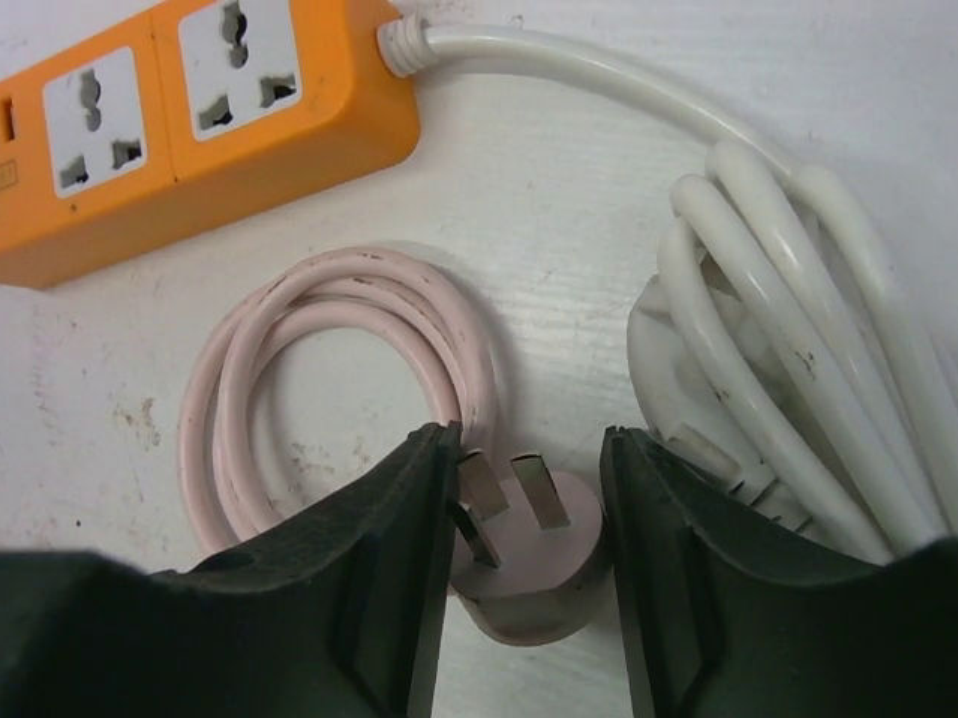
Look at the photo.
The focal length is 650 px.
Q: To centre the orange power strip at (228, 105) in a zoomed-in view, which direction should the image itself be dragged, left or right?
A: Right
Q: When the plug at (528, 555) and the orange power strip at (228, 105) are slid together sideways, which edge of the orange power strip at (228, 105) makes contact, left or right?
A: Right
